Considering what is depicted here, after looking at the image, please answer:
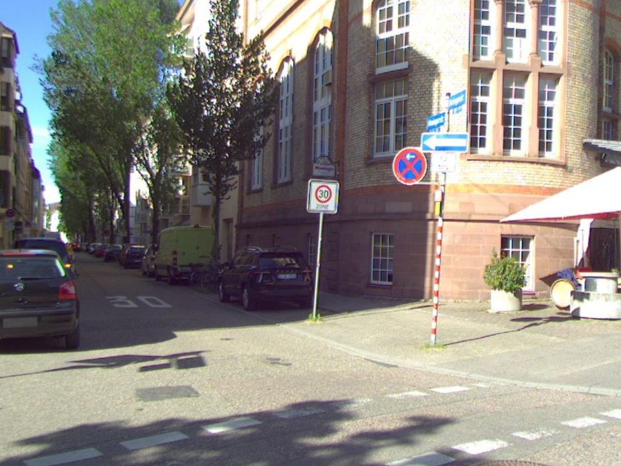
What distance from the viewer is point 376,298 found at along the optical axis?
18.6 m

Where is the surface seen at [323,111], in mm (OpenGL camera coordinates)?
(508, 4252, -24445)

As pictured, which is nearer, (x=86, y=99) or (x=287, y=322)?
(x=287, y=322)

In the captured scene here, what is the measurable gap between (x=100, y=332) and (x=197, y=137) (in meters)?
12.4

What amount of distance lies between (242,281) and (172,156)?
21975 mm

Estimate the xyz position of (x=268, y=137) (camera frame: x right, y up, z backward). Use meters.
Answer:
(-1.57, 3.58, -26.12)

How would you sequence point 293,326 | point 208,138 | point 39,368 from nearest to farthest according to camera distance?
point 39,368 < point 293,326 < point 208,138

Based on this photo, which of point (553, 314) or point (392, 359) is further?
point (553, 314)

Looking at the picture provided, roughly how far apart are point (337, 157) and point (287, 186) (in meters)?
5.37

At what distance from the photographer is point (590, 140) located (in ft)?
61.7

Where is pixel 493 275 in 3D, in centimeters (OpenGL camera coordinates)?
(432, -97, -1542)

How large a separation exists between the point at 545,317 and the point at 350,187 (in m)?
8.79

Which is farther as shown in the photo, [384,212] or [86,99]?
[86,99]

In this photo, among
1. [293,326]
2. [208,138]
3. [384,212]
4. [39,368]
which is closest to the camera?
[39,368]

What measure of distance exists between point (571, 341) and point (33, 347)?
334 inches

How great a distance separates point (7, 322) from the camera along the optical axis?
30.9ft

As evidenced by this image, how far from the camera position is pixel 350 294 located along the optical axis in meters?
20.3

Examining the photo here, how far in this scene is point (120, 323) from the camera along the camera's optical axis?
13.5 m

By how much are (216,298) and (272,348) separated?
33.9ft

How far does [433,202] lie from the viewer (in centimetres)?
1826

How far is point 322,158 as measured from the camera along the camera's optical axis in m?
21.5

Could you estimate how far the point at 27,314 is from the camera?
956 centimetres

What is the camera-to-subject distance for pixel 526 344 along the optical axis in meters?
10.6
